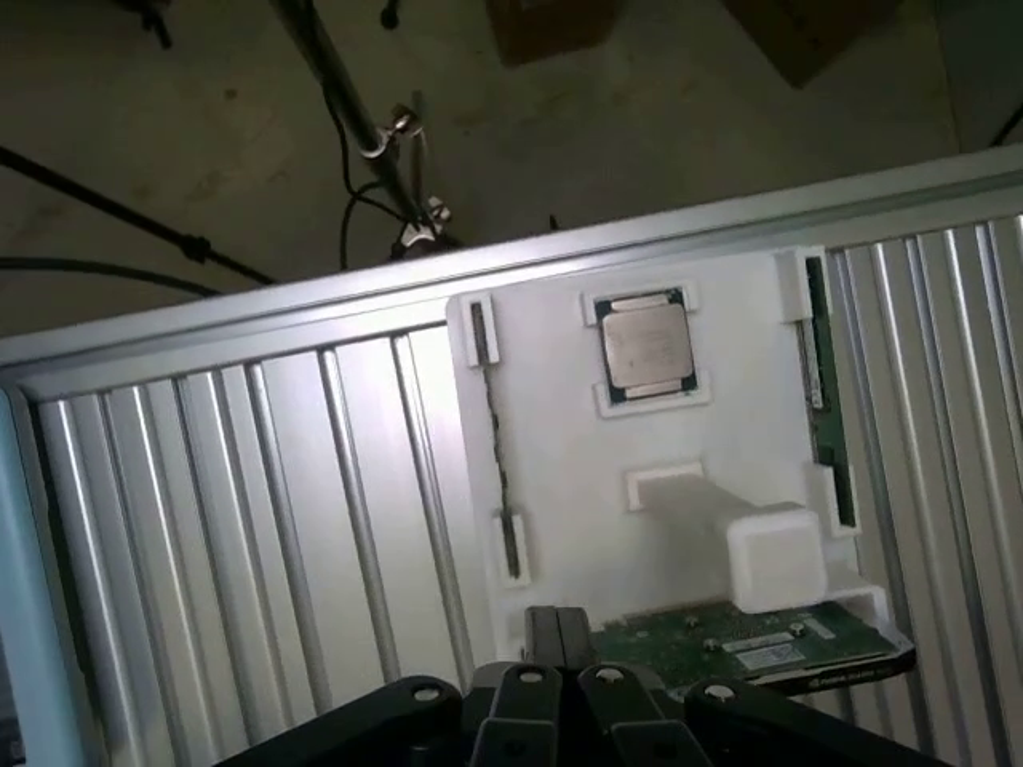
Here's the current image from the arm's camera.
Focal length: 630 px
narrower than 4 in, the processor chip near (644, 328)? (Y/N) Y
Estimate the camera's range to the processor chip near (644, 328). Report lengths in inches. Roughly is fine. 12
